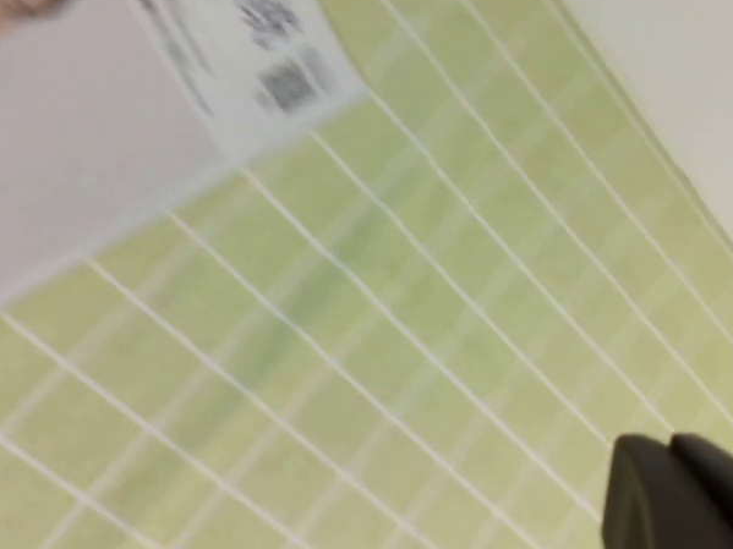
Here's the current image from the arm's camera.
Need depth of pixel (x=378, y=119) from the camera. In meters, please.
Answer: About 0.395 meters from the camera.
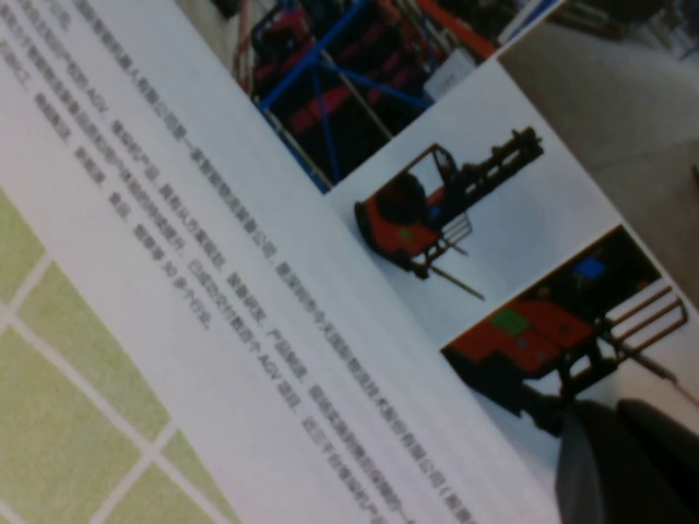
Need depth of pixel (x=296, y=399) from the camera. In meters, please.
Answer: About 0.137 meters from the camera.
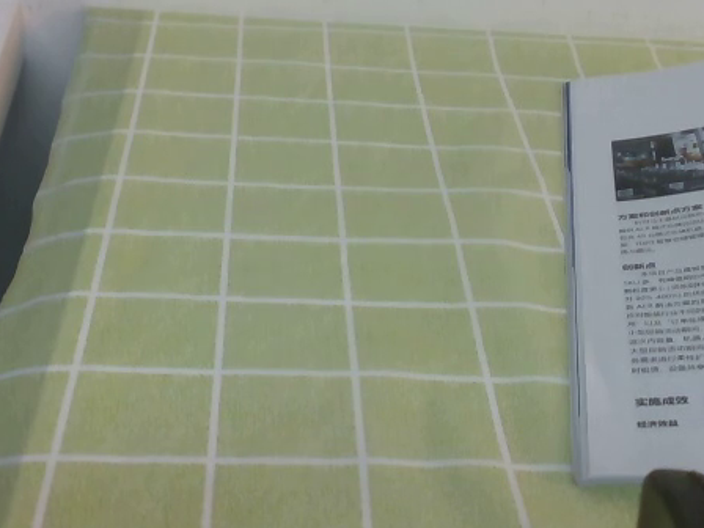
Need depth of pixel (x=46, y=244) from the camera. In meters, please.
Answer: About 0.410 meters from the camera.
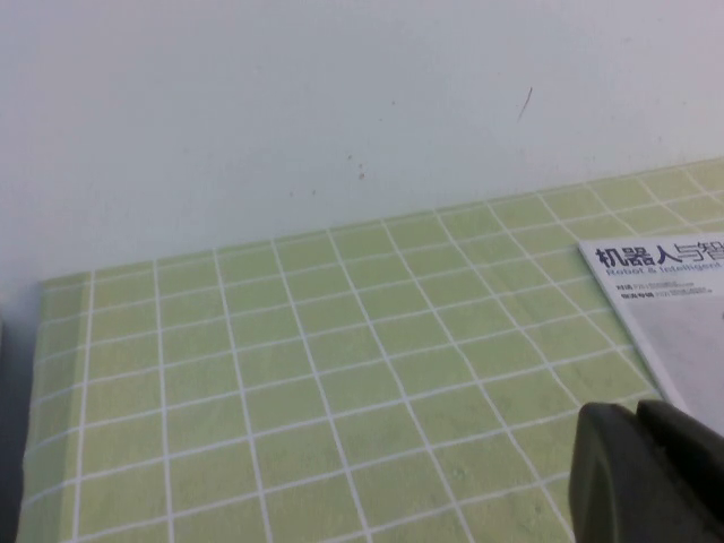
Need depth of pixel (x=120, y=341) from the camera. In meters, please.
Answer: About 0.528 meters from the camera.
